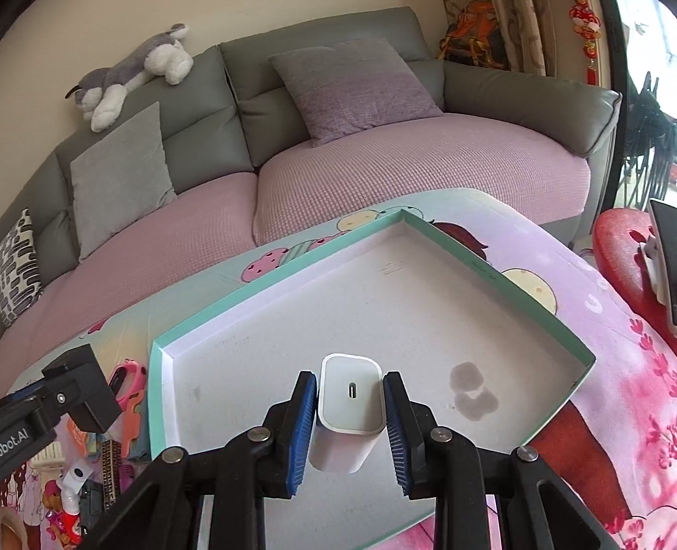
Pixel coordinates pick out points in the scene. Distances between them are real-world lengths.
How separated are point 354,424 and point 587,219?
934 millimetres

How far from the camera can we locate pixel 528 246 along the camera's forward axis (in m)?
0.251

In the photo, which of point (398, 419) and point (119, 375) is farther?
point (119, 375)

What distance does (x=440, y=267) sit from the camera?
0.846 ft

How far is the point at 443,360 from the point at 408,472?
136 millimetres

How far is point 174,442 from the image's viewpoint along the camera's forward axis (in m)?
0.180

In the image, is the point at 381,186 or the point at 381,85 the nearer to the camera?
the point at 381,186

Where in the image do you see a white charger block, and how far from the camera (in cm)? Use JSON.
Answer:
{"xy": [350, 409], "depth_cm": 10.1}

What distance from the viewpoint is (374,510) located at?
0.125 metres

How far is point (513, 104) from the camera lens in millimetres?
630

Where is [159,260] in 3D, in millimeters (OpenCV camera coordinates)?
(-330, -34, 463)

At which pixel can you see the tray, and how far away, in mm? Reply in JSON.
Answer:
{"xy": [293, 278], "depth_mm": 279}

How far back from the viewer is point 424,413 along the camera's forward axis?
0.275 ft

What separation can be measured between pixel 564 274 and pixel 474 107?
0.819m

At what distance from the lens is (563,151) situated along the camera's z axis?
1.637ft

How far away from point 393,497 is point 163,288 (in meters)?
0.433

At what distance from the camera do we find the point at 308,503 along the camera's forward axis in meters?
0.136

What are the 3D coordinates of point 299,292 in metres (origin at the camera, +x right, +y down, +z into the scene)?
(-0.037, 0.016, 0.280)

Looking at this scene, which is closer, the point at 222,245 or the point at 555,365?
the point at 555,365
